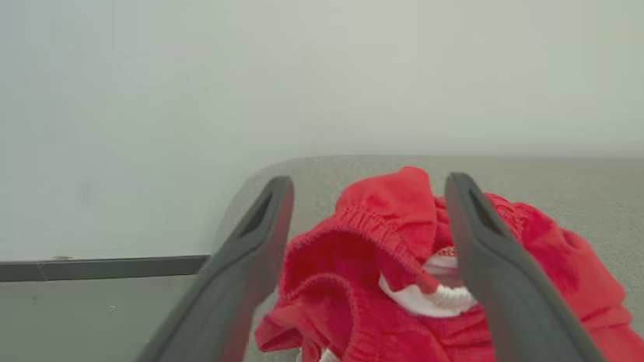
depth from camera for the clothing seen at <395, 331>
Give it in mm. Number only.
138

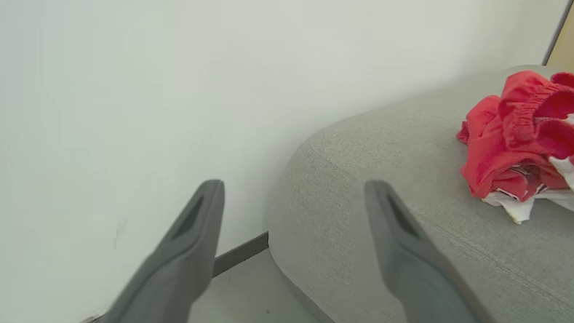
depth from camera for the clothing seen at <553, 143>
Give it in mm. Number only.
303

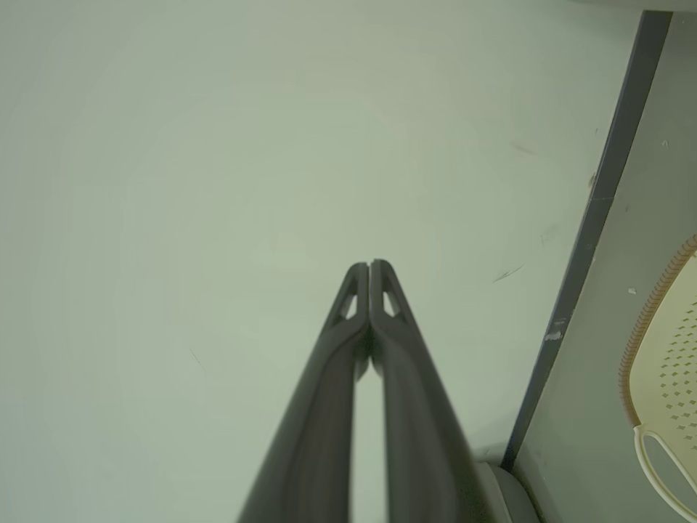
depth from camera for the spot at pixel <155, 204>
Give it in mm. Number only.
516

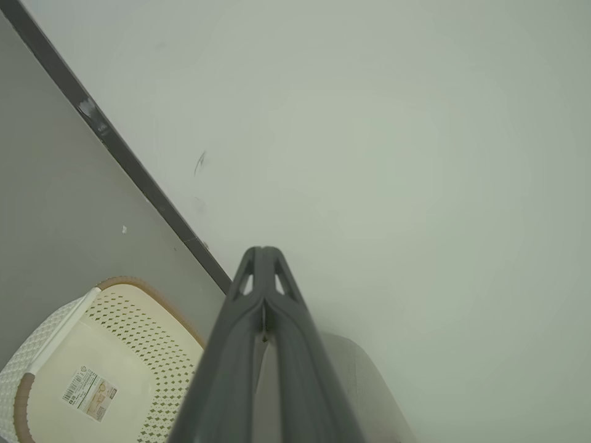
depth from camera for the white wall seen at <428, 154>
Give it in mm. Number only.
520

